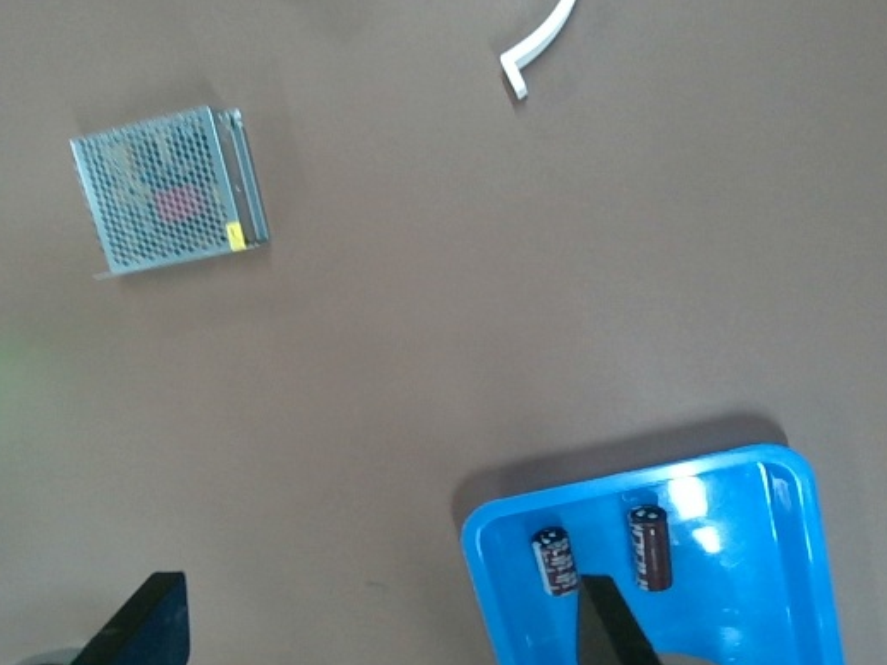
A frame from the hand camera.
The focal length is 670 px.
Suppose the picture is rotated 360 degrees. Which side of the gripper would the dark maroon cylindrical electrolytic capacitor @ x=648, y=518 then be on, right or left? right
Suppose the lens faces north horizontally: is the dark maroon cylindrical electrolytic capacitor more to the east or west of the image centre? east
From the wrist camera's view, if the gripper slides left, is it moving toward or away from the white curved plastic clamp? away from
